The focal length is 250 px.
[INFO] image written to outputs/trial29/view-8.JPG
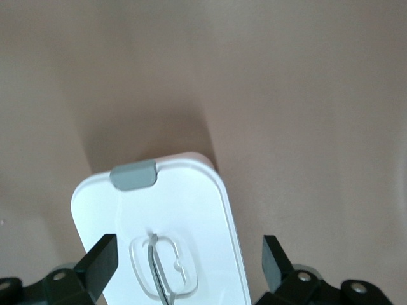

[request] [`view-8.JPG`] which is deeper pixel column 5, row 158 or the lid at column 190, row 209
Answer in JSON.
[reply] {"result": "pixel column 5, row 158"}
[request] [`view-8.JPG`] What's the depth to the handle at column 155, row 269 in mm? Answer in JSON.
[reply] {"result_mm": 373}
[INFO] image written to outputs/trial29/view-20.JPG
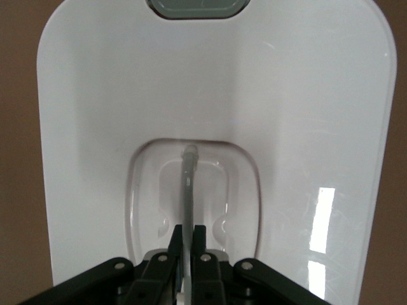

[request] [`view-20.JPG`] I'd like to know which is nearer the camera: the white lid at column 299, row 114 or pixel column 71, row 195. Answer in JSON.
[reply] {"result": "white lid at column 299, row 114"}
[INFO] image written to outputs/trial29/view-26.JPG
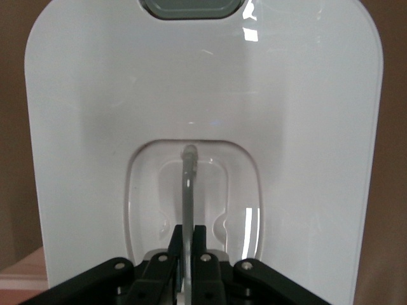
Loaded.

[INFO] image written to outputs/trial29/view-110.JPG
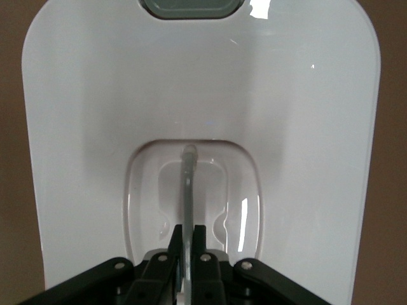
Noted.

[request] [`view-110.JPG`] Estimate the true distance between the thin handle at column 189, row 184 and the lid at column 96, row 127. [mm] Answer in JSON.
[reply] {"result_mm": 74}
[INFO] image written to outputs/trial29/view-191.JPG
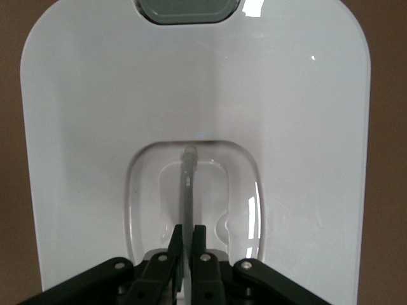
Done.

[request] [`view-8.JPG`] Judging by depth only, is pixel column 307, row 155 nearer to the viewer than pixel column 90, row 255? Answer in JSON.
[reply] {"result": false}
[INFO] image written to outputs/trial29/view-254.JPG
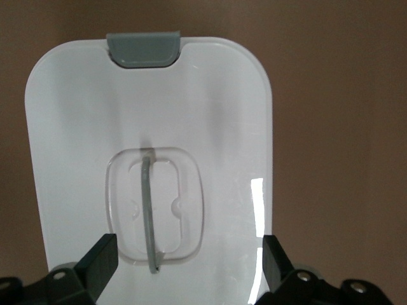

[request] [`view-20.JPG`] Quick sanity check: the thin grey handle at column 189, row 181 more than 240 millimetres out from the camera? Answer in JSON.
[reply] {"result": false}
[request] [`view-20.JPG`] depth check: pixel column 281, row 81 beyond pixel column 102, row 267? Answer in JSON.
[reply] {"result": true}
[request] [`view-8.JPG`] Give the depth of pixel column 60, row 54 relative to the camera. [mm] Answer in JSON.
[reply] {"result_mm": 448}
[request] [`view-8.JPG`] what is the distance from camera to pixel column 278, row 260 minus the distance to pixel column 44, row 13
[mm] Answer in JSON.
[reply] {"result_mm": -312}
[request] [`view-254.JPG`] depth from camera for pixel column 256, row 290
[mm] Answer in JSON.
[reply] {"result_mm": 264}
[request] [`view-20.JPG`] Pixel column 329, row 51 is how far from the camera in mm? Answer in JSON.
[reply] {"result_mm": 148}
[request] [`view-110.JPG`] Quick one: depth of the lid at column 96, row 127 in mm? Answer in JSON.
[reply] {"result_mm": 166}
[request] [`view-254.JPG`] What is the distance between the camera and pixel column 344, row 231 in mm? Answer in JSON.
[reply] {"result_mm": 418}
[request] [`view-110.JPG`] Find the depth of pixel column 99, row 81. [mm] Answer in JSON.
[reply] {"result_mm": 159}
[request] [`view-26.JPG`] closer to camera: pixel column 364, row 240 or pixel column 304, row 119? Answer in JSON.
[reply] {"result": "pixel column 304, row 119"}
